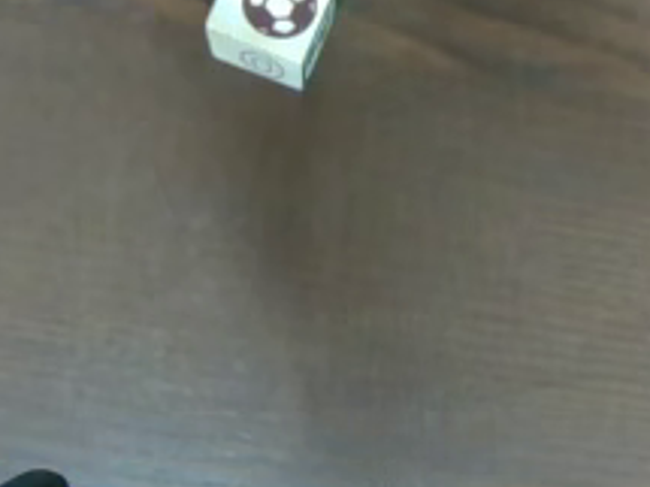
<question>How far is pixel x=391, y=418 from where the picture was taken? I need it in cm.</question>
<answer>The range from the camera to pixel x=391, y=418 is 31.0 cm.</answer>
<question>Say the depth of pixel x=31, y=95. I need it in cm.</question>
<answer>Pixel x=31, y=95 lies at roughly 32.3 cm from the camera.</answer>
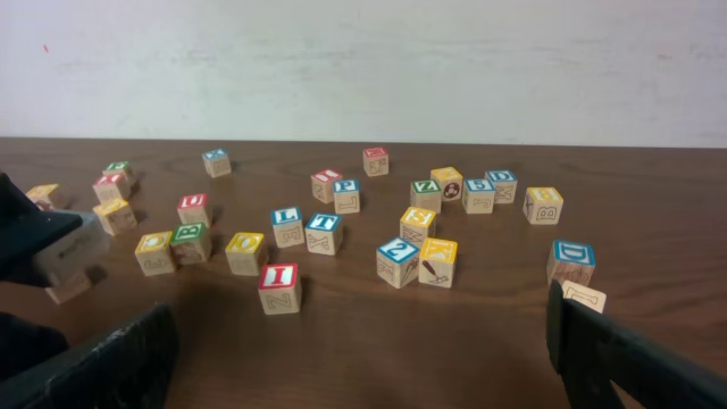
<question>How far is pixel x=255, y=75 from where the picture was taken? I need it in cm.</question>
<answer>The range from the camera to pixel x=255, y=75 is 59.6 cm.</answer>
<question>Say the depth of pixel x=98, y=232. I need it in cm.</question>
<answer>Pixel x=98, y=232 lies at roughly 21.4 cm from the camera.</answer>
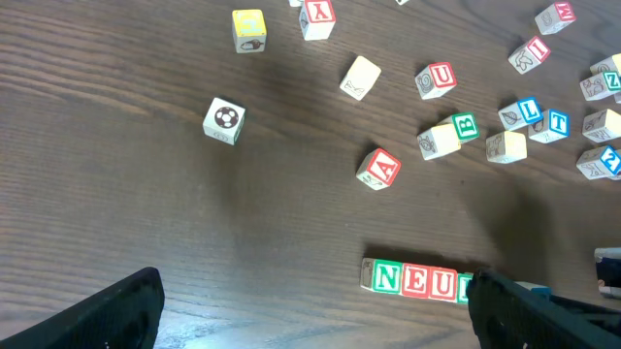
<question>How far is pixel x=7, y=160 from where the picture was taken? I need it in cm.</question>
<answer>The range from the camera to pixel x=7, y=160 is 26.9 cm.</answer>
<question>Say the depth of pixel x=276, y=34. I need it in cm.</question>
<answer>Pixel x=276, y=34 lies at roughly 35.5 cm from the camera.</answer>
